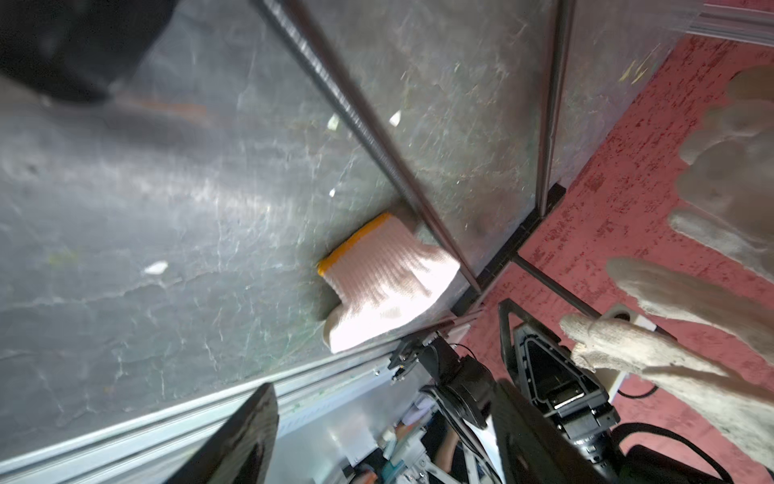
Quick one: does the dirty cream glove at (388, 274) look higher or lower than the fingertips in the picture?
Higher
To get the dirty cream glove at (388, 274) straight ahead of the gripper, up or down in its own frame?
Down
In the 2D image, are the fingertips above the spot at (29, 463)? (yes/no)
Yes
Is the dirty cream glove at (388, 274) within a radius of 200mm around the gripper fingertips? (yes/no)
Yes
